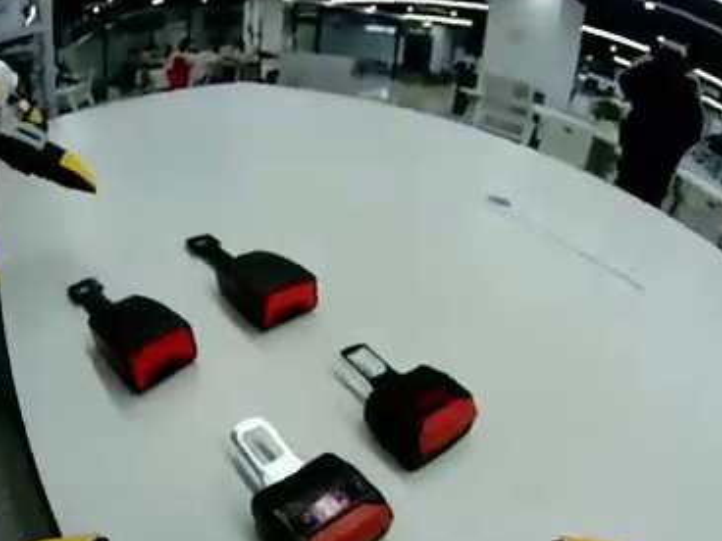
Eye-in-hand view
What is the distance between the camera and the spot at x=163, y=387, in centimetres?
22.5

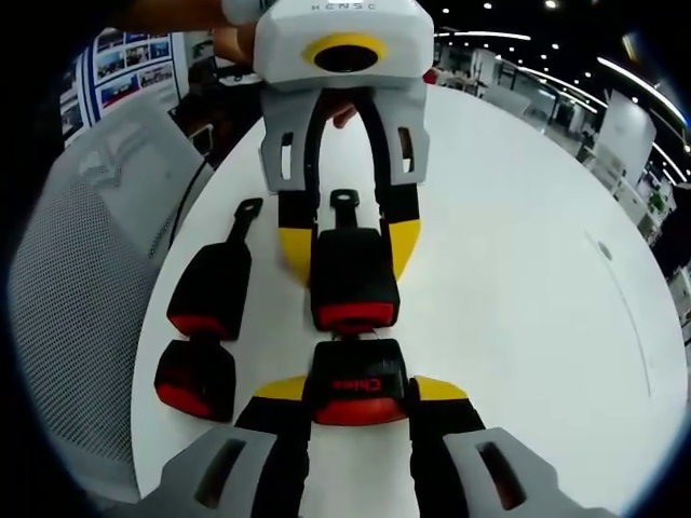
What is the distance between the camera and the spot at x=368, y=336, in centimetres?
14.5

